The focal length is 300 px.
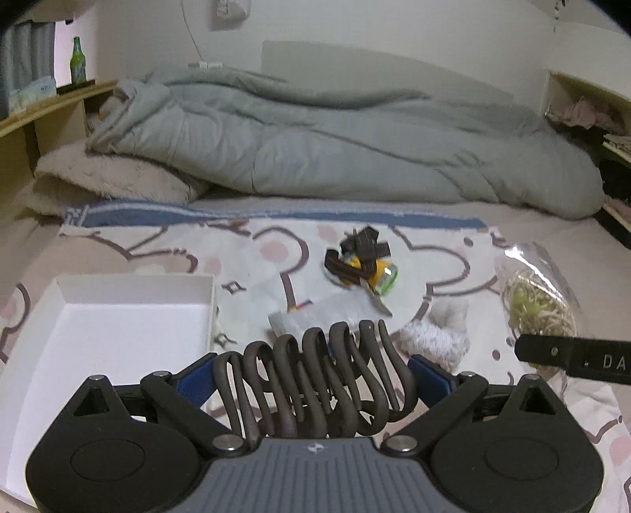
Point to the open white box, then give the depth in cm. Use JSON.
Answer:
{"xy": [118, 315], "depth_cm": 34.7}

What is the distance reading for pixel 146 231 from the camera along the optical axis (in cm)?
48.1

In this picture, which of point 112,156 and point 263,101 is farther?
point 263,101

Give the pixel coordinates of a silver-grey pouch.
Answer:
(327,315)

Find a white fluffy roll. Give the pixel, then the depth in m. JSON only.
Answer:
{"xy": [438, 336], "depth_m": 0.326}

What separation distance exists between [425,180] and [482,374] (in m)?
0.522

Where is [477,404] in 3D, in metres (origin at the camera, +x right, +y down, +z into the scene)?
(0.051, 0.036, 0.078)

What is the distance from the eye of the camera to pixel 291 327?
328mm

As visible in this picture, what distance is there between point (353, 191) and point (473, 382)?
2.056 feet

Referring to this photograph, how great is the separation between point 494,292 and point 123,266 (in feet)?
2.104

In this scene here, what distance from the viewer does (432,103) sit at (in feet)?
2.755

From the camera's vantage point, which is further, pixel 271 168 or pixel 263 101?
pixel 263 101

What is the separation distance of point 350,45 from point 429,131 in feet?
1.732

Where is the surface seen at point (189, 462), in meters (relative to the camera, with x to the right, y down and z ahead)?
(-0.026, 0.037, 0.050)

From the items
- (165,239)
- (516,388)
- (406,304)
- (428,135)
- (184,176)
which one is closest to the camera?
(516,388)

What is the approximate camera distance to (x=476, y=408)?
0.077 m

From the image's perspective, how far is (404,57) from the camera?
2.795 ft

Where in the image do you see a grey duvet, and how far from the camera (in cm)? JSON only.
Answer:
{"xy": [335, 150], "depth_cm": 64.6}

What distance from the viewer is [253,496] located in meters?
0.044

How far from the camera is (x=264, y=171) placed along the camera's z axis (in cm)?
61.6

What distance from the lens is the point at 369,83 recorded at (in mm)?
931
